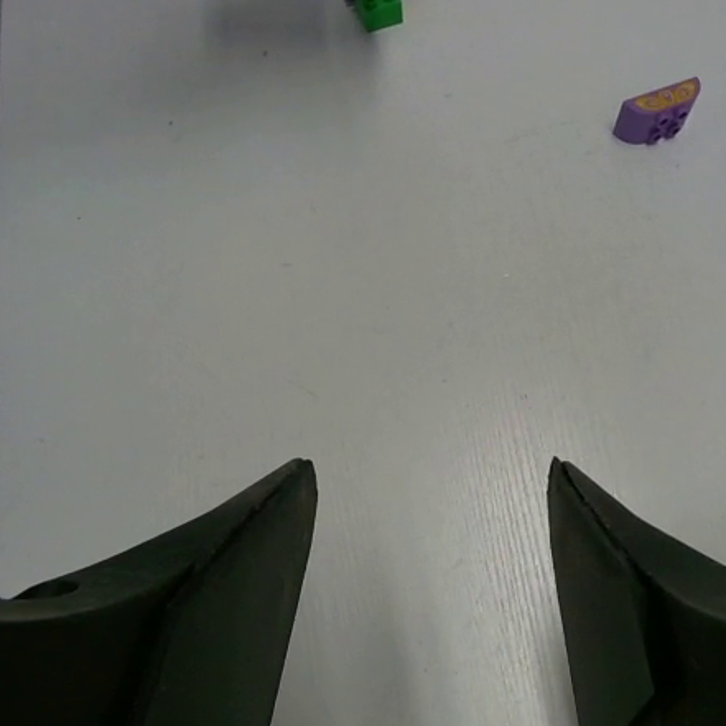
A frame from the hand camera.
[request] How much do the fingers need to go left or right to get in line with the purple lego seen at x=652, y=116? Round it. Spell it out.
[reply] Fifteen centimetres right
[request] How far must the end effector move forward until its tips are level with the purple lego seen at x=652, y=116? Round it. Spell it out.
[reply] Thirty-eight centimetres
